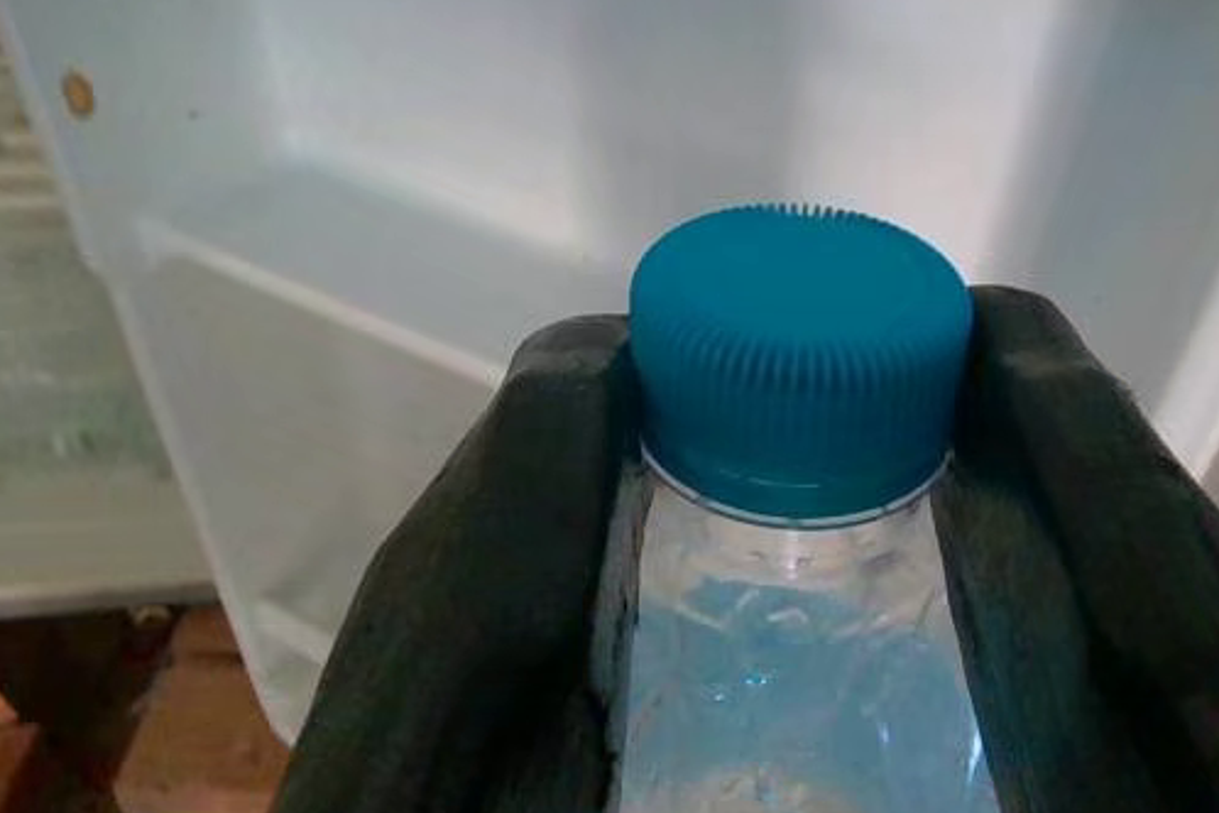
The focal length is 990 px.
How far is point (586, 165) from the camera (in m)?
0.32
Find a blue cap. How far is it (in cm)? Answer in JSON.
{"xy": [799, 351], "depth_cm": 7.6}
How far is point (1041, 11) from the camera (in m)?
0.23
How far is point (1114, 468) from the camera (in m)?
0.07
